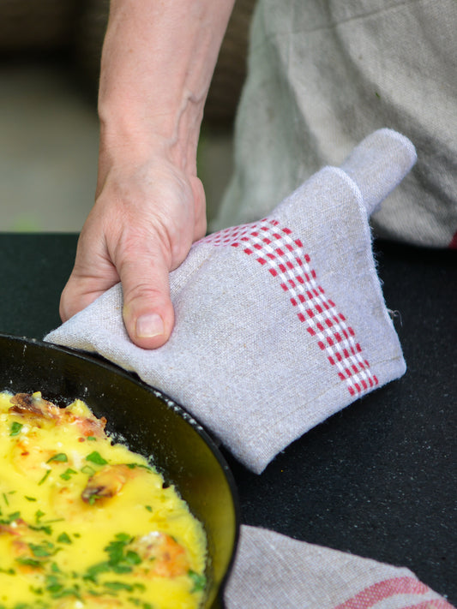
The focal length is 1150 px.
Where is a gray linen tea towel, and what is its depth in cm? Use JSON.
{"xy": [272, 312], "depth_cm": 62.8}
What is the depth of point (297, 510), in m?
0.588
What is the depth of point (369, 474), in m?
0.612
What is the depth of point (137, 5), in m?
0.744
